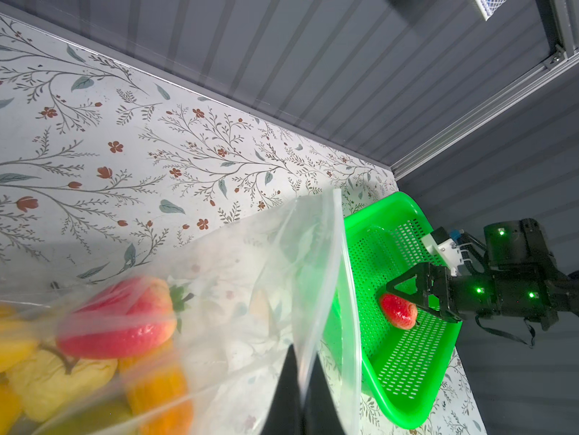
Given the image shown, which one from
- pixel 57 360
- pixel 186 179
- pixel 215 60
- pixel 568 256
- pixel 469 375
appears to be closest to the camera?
pixel 57 360

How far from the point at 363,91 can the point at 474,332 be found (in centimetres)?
62.7

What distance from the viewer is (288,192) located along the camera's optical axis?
47.4 centimetres

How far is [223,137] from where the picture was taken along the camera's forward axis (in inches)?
17.19

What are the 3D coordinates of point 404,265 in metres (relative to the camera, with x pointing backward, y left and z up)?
(-0.576, -0.278, -0.108)

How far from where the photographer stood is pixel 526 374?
0.516m

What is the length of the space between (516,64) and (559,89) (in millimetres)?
111

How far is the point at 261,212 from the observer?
1.339ft

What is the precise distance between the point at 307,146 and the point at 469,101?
1.452 feet

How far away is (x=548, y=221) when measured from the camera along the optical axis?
515 millimetres

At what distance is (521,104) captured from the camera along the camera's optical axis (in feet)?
1.897

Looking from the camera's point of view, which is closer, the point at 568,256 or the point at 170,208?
the point at 170,208

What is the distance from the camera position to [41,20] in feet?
1.128

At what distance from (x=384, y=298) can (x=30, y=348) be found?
47.8cm

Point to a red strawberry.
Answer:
(118, 320)

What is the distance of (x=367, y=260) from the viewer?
20.55 inches

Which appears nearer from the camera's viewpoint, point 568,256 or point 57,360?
point 57,360

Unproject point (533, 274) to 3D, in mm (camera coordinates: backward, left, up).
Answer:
(-312, -329, -72)
